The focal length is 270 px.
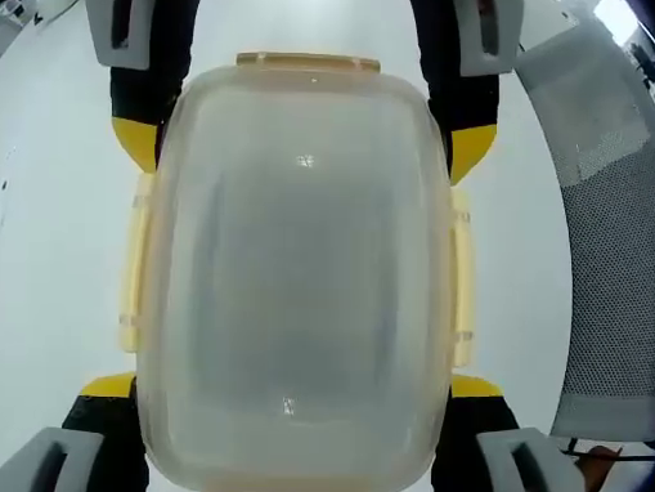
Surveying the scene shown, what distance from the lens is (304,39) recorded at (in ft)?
0.623

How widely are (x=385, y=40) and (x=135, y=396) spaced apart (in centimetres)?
30.7

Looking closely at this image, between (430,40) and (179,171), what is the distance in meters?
0.105

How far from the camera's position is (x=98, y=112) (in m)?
0.158

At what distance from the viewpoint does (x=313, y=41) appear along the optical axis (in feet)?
0.624

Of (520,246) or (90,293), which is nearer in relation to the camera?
(90,293)

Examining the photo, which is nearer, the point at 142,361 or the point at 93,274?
the point at 142,361

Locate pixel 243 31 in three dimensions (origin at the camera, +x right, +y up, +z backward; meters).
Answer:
(-0.072, 0.201, -0.187)

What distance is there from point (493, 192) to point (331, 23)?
0.211 meters

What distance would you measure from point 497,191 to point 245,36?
252mm

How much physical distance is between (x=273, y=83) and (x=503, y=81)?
0.280 meters

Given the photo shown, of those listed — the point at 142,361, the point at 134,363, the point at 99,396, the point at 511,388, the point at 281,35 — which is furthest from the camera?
the point at 281,35

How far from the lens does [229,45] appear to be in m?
0.182

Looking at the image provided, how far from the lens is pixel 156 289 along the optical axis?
0.090m

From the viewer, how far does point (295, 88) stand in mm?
100

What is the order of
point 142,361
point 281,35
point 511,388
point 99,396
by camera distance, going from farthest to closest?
point 281,35 → point 511,388 → point 142,361 → point 99,396

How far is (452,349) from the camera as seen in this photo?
3.66 inches

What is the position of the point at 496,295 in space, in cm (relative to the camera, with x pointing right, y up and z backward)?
(12.0, -3.4, -16.5)

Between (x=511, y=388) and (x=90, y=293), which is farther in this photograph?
(x=511, y=388)

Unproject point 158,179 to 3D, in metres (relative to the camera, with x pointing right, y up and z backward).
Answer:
(-0.068, 0.028, -0.093)

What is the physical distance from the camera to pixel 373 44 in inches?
7.77

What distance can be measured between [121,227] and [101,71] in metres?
0.204

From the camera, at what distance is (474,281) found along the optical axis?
0.164m
